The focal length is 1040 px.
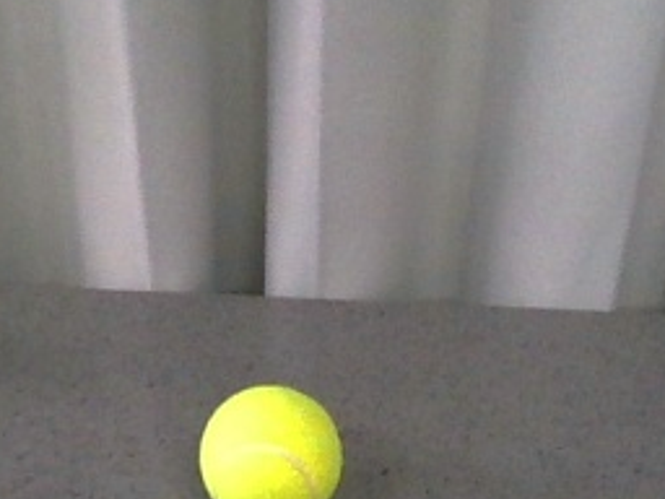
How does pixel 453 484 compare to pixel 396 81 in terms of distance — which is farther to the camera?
pixel 396 81

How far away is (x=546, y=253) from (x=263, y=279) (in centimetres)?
19.3

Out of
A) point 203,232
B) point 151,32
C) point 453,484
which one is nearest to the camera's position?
point 453,484

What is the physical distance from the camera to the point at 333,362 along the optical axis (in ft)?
2.064

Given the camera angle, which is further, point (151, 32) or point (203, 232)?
point (203, 232)

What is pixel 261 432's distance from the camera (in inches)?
18.43

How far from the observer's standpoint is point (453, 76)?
25.66 inches

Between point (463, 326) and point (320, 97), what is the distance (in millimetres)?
176

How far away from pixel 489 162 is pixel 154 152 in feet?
0.702

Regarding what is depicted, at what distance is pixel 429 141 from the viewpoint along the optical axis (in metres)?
0.670

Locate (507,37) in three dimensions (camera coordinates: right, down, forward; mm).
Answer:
(104, -126, 633)

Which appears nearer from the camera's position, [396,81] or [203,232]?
[396,81]

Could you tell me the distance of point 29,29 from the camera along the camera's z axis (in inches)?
24.86

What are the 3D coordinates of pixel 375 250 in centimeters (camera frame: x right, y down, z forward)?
(2.8, 0.1, 69.5)

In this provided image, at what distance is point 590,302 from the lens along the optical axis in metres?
0.703

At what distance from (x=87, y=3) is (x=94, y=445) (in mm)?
255

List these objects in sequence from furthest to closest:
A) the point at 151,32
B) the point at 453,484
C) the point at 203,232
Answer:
1. the point at 203,232
2. the point at 151,32
3. the point at 453,484

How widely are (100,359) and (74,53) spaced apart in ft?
0.613

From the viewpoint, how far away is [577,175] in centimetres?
65.6

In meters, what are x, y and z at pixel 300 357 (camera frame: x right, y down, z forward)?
(-0.021, 0.066, 0.634)

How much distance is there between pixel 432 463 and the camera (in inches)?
21.37

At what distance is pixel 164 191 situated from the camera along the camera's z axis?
667 millimetres

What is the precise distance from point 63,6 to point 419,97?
22.2 centimetres
